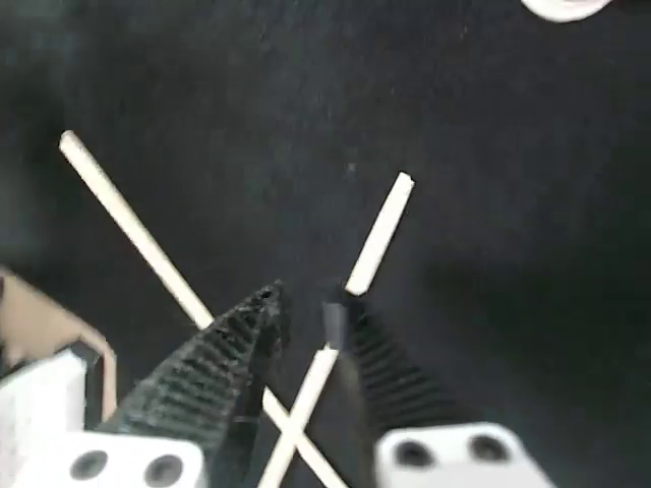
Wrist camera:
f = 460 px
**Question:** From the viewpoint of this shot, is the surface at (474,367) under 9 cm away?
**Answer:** no

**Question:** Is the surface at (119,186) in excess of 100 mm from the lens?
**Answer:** yes

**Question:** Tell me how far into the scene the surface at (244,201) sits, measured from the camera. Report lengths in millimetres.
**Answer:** 187

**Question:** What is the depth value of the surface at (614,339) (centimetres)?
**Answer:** 17.5

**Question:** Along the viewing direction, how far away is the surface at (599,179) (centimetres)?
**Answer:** 16.9

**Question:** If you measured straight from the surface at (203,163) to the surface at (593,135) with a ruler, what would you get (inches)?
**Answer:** 5.8

